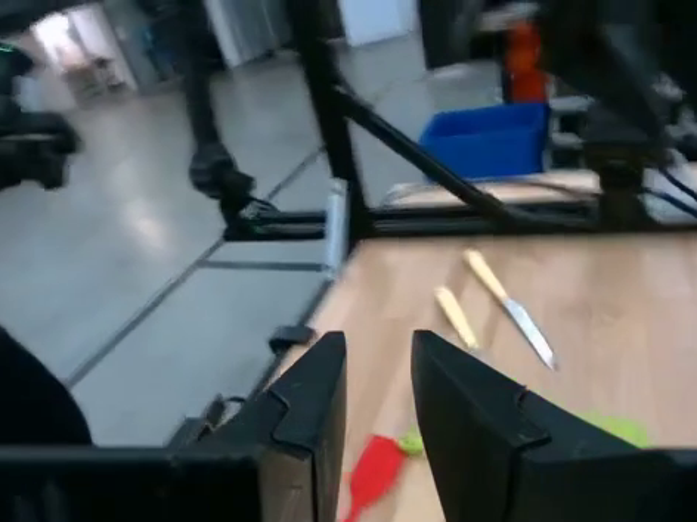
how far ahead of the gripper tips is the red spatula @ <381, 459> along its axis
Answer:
Roughly 24.3cm.
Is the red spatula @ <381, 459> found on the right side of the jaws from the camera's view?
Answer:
Yep.
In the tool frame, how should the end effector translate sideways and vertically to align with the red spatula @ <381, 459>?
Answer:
Right: 3.5cm and down: 25.0cm.
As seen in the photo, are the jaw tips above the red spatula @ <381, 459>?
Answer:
Yep.
